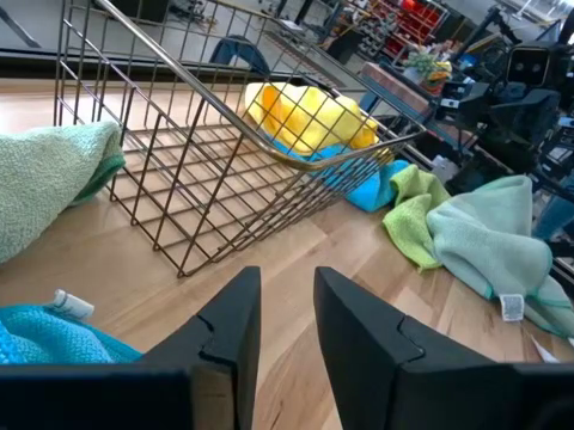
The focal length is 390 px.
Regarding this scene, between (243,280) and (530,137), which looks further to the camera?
(530,137)

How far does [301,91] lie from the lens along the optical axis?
522 millimetres

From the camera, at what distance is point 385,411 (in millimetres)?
64

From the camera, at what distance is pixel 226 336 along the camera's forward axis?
0.065 metres

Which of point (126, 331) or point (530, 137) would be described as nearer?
point (126, 331)

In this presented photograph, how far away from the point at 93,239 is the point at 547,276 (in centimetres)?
51.1

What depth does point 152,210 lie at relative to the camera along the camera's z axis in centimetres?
28.5

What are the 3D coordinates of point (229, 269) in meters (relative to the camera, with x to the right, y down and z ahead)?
(-0.043, 0.040, 0.283)

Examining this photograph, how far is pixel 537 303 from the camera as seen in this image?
0.499m

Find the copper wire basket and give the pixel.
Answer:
(219, 155)

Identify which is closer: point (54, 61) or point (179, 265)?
point (179, 265)

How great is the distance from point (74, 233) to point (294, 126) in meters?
0.316

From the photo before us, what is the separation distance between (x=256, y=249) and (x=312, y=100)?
264mm

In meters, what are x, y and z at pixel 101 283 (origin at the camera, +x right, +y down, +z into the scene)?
(-0.108, 0.040, 0.216)

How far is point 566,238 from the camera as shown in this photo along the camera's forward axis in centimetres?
65.7

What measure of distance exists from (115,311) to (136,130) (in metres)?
0.200

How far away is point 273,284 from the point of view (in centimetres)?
29.7

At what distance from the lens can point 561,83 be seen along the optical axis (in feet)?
1.734
